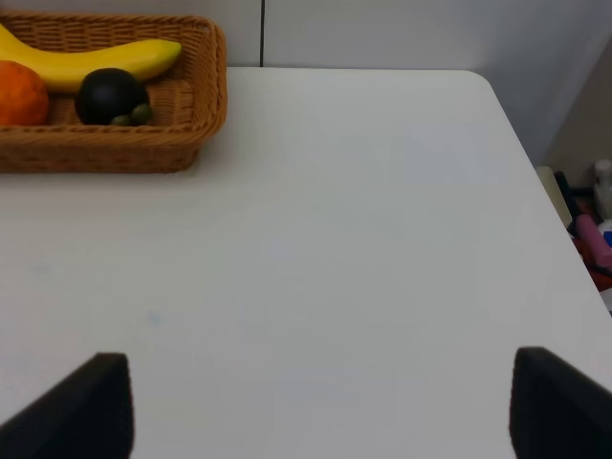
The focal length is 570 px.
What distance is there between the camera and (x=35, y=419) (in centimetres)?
9.0

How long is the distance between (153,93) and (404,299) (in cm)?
34.3

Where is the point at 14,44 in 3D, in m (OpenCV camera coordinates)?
(-0.271, -0.176, 0.542)

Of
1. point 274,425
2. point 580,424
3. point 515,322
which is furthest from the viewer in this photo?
point 515,322

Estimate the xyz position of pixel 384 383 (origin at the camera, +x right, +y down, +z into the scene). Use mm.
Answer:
(55, 105, 405)

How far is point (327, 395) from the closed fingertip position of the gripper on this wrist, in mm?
287

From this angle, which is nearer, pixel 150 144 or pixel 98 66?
pixel 150 144

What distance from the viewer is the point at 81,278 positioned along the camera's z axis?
446 millimetres

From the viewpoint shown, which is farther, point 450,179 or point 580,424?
point 450,179

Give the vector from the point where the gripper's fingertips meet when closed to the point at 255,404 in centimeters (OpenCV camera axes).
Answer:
(-3.8, 8.3, 26.8)

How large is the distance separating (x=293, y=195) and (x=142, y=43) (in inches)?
8.98

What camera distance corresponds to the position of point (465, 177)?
1.854 ft

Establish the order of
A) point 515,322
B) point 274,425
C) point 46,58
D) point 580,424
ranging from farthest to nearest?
point 46,58
point 515,322
point 274,425
point 580,424

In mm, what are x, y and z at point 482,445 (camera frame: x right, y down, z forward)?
(116, 138, 381)

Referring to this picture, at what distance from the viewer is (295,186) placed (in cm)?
53.7

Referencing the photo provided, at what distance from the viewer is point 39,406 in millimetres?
94

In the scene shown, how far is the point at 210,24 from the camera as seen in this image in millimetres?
582

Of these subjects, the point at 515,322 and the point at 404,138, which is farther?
the point at 404,138

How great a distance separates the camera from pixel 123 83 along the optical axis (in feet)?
1.670

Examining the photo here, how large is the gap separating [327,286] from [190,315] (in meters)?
0.109

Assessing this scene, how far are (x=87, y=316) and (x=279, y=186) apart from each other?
0.204 m

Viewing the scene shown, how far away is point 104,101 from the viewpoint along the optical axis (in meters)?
0.500

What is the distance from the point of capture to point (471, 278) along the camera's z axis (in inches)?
18.78

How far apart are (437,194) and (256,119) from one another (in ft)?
0.666

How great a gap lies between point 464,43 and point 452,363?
0.404 m

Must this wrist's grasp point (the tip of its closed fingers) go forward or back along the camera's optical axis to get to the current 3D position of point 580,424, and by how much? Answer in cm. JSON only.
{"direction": "back", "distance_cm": 2.8}

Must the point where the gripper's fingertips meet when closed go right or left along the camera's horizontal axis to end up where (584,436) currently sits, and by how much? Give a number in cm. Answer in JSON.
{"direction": "right", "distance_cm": 3.9}
